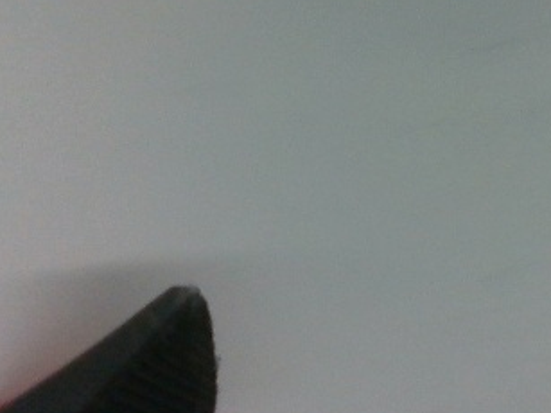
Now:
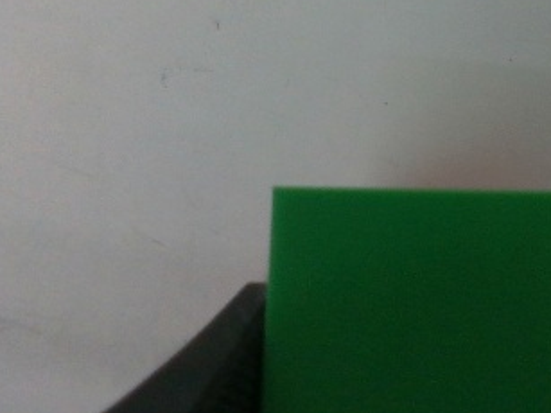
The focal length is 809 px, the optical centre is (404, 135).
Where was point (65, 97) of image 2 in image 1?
out of view
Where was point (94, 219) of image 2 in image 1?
out of view
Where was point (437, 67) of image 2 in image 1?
[45, 291]
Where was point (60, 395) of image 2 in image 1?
out of view
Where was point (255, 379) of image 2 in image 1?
on the gripper
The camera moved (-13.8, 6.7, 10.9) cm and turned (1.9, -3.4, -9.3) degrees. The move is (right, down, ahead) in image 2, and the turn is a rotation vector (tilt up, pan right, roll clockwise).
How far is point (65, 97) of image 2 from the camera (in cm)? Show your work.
In image 1: out of view, so can't triangulate
Depth by eye ≈ 21.5 cm
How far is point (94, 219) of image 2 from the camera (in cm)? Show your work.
In image 1: out of view, so can't triangulate
Depth by eye ≈ 21.1 cm
